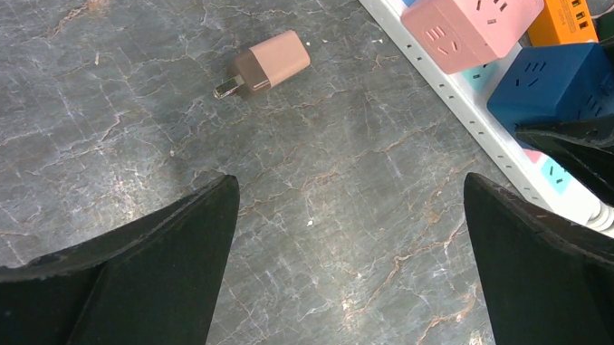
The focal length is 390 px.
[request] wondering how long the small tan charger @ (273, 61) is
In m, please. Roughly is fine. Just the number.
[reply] 0.06
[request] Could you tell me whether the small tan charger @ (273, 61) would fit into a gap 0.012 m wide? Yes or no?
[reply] No.
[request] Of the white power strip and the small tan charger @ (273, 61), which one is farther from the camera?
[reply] white power strip
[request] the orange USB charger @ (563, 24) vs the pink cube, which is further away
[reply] orange USB charger
